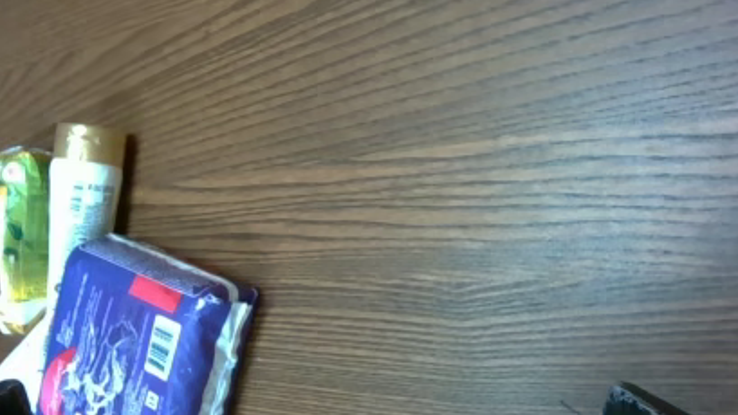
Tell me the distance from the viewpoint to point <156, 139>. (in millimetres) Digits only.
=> 405
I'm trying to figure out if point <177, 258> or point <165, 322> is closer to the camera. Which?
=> point <165, 322>
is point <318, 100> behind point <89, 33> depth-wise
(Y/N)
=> N
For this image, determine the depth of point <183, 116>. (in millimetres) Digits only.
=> 395
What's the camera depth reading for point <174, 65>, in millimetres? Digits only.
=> 402
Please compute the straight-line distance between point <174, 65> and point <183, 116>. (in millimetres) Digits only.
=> 39
